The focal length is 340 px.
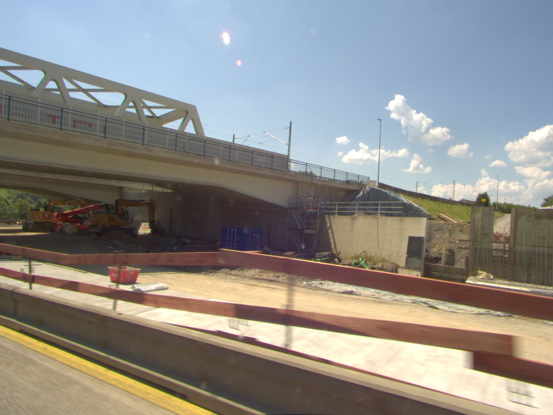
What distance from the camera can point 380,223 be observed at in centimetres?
2808

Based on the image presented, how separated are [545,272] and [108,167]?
30.2 m

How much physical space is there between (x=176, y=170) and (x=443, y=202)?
47406mm

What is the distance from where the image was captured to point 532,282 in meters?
22.4

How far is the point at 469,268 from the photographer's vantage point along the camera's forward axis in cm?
2448

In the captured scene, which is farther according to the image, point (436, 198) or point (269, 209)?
point (436, 198)

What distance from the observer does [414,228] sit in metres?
25.6

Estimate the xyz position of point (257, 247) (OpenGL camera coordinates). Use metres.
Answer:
(-1.67, -3.42, -30.50)

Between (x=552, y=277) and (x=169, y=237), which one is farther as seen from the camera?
(x=169, y=237)

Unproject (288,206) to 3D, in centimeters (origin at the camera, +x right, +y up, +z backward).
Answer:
(129, 13, -3457)

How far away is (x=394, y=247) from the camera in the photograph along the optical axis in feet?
87.2

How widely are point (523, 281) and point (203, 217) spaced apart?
3266 cm

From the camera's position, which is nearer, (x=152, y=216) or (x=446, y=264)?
(x=446, y=264)

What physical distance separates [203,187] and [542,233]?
27.0 m

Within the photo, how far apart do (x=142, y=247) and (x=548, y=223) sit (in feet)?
102

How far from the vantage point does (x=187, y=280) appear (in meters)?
17.4

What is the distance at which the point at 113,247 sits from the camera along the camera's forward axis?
28.6 metres

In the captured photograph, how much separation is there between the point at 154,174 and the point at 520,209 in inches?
1034

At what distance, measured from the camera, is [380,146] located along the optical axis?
43248mm

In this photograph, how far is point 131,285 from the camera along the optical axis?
11356 millimetres

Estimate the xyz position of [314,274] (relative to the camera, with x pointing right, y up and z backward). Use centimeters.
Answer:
(222, -376, -1982)

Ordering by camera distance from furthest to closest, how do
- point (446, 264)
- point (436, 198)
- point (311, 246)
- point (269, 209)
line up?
point (436, 198)
point (269, 209)
point (311, 246)
point (446, 264)

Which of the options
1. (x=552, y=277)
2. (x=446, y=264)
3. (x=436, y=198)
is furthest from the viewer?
(x=436, y=198)
